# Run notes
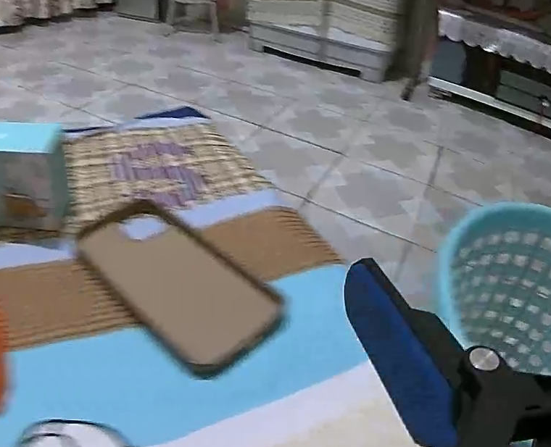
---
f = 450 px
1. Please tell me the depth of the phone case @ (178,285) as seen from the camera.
approx. 282 mm
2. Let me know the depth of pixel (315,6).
approx. 1900 mm
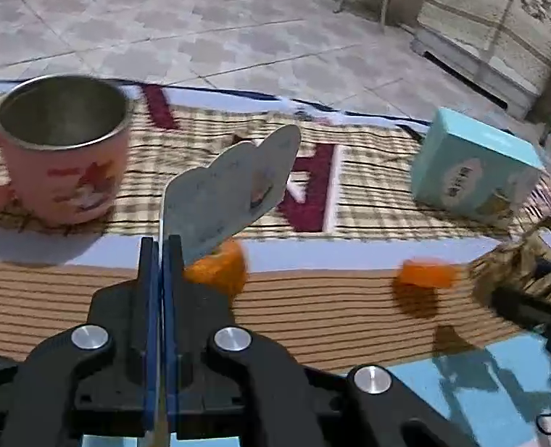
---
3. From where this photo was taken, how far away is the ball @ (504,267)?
approx. 225 mm
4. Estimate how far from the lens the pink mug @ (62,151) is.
approx. 194 mm
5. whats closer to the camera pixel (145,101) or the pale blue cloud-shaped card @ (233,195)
the pale blue cloud-shaped card @ (233,195)
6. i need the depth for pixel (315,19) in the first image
approx. 1941 mm
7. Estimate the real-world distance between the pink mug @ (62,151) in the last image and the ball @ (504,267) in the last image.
approx. 240 mm
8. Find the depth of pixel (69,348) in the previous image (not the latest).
approx. 233 mm
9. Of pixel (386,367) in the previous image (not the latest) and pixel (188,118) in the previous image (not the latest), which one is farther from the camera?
pixel (188,118) in the previous image (not the latest)
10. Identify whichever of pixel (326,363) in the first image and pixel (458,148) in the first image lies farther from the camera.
pixel (458,148) in the first image
